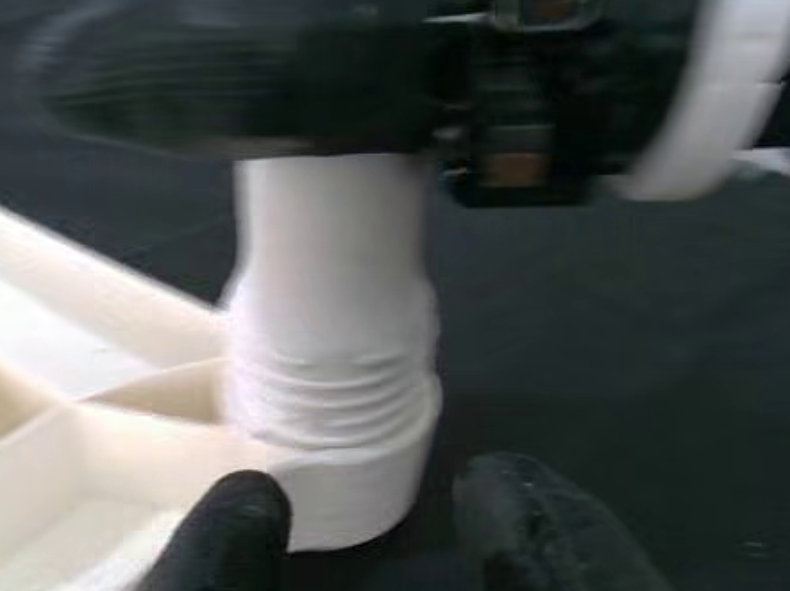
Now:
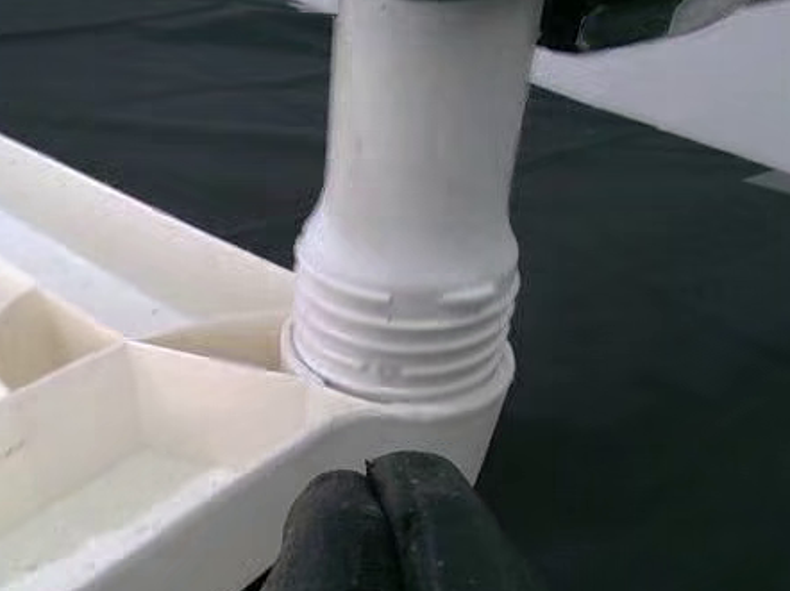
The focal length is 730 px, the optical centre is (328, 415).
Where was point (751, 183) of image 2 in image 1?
hidden
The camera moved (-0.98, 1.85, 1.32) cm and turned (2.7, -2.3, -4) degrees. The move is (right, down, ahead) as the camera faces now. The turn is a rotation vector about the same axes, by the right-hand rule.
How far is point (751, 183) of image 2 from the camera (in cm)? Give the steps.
Same point in image 1: hidden, so can't triangulate
Depth ~ 46.7 cm
